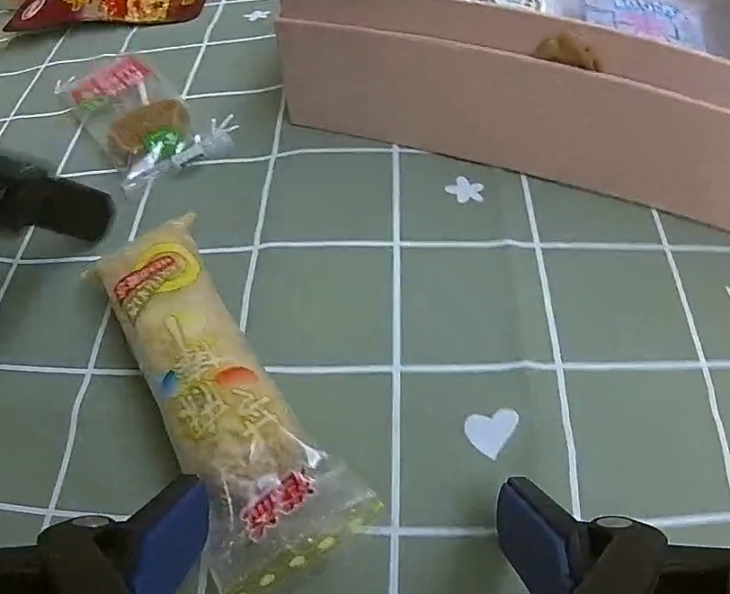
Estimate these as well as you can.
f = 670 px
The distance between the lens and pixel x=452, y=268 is 221 mm.
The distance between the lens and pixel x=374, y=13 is 219 mm.
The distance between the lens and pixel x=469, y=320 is 207 mm.
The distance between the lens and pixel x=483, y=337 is 203 mm.
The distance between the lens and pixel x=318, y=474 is 159 mm.
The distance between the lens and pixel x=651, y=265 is 217 mm.
